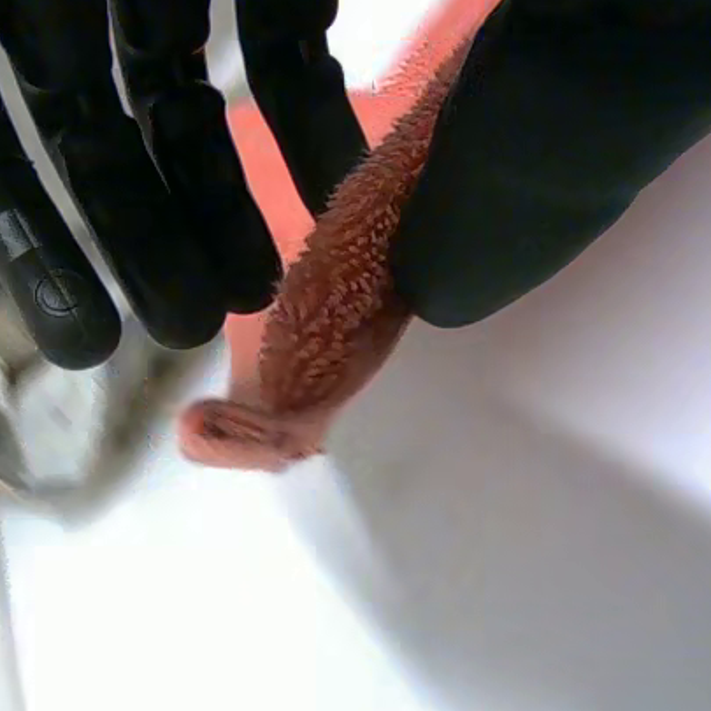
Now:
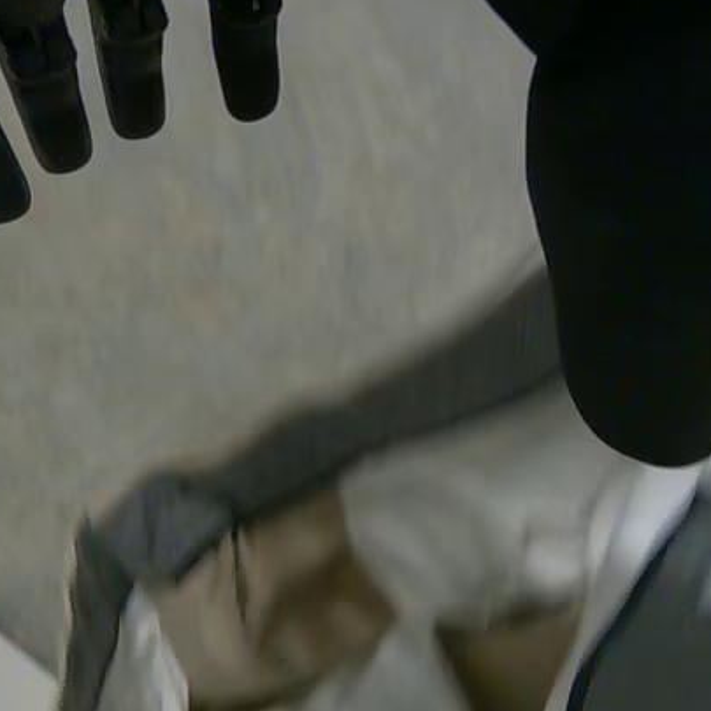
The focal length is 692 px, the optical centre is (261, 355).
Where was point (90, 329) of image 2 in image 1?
out of view
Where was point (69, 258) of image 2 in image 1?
out of view
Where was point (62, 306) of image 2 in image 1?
out of view
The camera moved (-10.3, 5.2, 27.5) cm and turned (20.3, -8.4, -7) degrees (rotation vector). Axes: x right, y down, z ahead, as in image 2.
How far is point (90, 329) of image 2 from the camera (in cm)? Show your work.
Same point in image 1: out of view, so can't triangulate
Depth by eye ≈ 47.3 cm
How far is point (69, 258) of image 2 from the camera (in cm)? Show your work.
Same point in image 1: out of view, so can't triangulate
Depth by eye ≈ 46.6 cm
